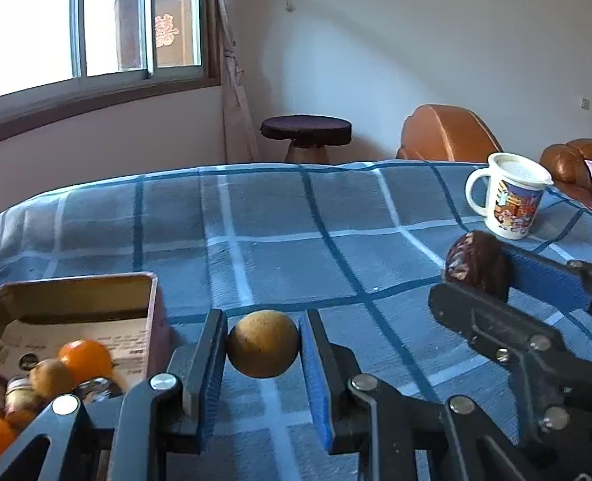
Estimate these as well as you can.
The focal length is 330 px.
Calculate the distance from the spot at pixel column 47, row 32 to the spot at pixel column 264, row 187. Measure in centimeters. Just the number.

132.7

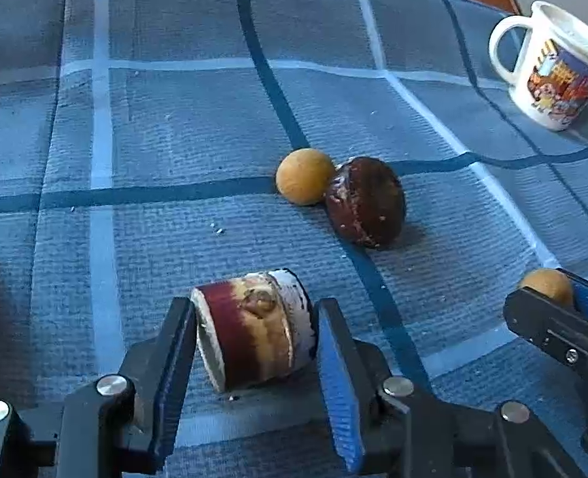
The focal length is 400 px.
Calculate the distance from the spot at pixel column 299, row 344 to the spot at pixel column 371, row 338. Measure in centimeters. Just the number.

4.9

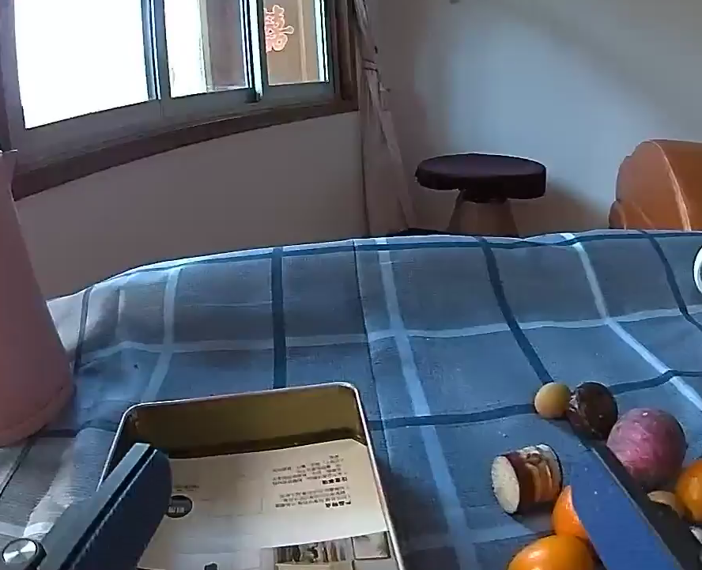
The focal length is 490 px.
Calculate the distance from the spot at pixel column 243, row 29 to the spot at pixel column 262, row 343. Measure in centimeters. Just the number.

174.1

